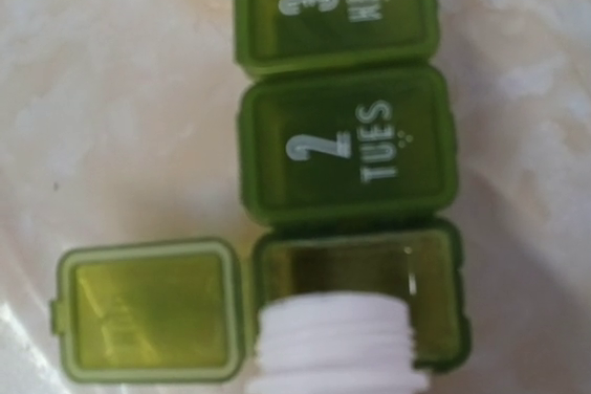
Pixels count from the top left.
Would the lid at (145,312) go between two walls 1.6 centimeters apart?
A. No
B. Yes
A. No
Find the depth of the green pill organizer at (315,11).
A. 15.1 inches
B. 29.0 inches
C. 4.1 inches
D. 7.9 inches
C. 4.1 inches
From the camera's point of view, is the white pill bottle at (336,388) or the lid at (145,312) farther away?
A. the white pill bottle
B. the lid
B. the lid
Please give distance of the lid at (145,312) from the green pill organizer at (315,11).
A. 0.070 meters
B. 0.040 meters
A. 0.070 meters
